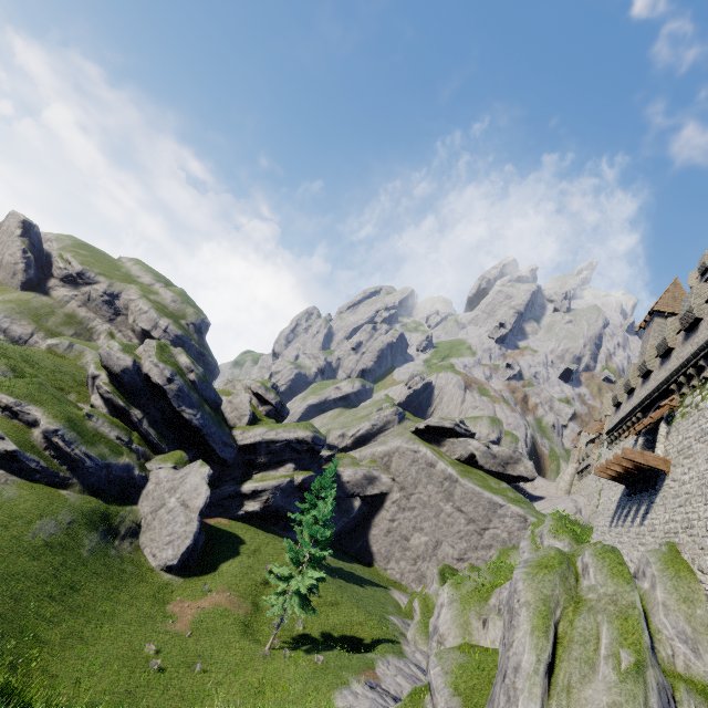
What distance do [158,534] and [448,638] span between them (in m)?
25.7

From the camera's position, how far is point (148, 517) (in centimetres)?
3297

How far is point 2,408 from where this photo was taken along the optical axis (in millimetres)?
29938

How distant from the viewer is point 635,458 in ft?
54.3

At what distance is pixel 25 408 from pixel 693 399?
4588 cm

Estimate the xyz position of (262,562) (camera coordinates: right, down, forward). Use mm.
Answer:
(-8935, 20415, 34656)

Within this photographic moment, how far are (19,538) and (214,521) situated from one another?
17.3 meters

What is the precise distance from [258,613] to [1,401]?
91.6 feet

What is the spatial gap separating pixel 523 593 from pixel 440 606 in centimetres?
1458

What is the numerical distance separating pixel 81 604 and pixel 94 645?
134 inches

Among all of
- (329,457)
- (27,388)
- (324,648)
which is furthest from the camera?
(329,457)

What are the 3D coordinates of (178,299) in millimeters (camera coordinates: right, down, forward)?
(-33898, -10586, 68438)

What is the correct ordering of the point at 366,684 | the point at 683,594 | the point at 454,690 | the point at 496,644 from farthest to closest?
the point at 366,684
the point at 496,644
the point at 454,690
the point at 683,594

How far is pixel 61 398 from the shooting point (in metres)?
34.8

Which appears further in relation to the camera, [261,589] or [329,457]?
[329,457]

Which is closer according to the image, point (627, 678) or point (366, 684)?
point (627, 678)

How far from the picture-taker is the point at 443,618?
69.5 feet

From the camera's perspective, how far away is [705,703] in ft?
28.1

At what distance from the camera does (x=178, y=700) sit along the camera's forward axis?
749 inches

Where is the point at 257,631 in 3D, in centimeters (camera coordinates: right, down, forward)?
(-732, 2095, 2677)

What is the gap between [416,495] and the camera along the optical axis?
162 ft

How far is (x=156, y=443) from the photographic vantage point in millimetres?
38344

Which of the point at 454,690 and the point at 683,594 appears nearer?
the point at 683,594
